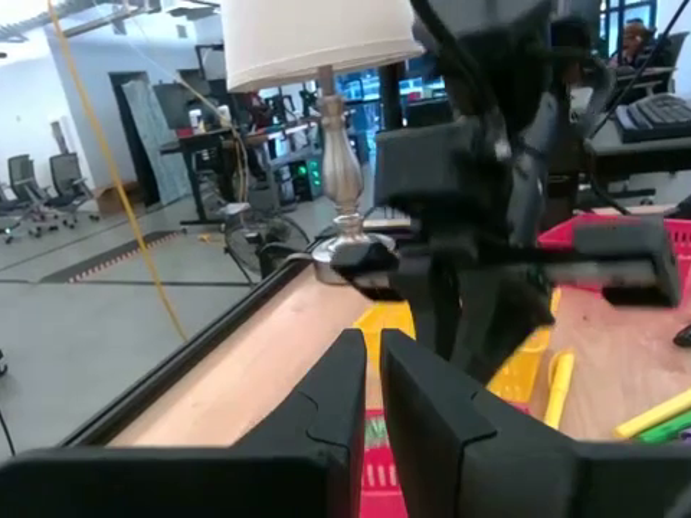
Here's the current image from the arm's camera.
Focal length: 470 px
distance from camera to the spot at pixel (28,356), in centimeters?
255.2cm
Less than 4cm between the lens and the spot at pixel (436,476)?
no
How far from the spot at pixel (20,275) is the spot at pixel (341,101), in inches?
180.8in
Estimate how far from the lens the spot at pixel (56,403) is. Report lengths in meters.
2.026m
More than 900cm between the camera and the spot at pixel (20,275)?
no
